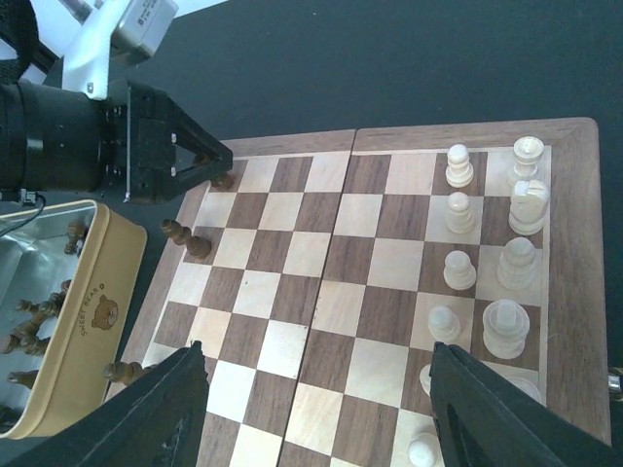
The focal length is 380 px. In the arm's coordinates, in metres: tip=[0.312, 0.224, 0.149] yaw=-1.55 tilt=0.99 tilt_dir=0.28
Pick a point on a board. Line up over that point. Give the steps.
Board: at (316, 287)
Going straight down, the gripper lands at: (403, 402)
Gap right in the image: about -0.046 m
Gap up in the image: about 0.067 m
Image right, in the arm's axes = (cos(yaw), sin(yaw)) = (cos(-1.55), sin(-1.55)) = (0.021, -1.000)
Image up, in the arm's axes = (-sin(yaw), cos(yaw)) = (1.000, 0.021)
Move = gap right * image right + gap up * image up = -0.046 * (0.021, -1.000) + 0.067 * (1.000, 0.021) = (0.066, 0.047) m
New position = tip + move = (0.312, 0.224) + (0.066, 0.047) = (0.378, 0.271) m
Distance to move = sqrt(0.066^2 + 0.047^2) = 0.081 m
Lined up before moving (within 0.02 m)? 0.081 >= 0.02, so no
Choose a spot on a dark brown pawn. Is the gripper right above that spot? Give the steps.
Dark brown pawn: at (24, 378)
Going straight down, the gripper lands at: (403, 402)
Gap right in the image: about -0.295 m
Gap up in the image: about 0.022 m
Image right, in the arm's axes = (cos(yaw), sin(yaw)) = (cos(-1.55), sin(-1.55)) = (0.021, -1.000)
Image up, in the arm's axes = (-sin(yaw), cos(yaw)) = (1.000, 0.021)
Move = gap right * image right + gap up * image up = -0.295 * (0.021, -1.000) + 0.022 * (1.000, 0.021) = (0.016, 0.295) m
New position = tip + move = (0.312, 0.224) + (0.016, 0.295) = (0.328, 0.519) m
Distance to move = sqrt(0.016^2 + 0.295^2) = 0.295 m
Lined up (within 0.02 m)? 0.295 >= 0.02, so no
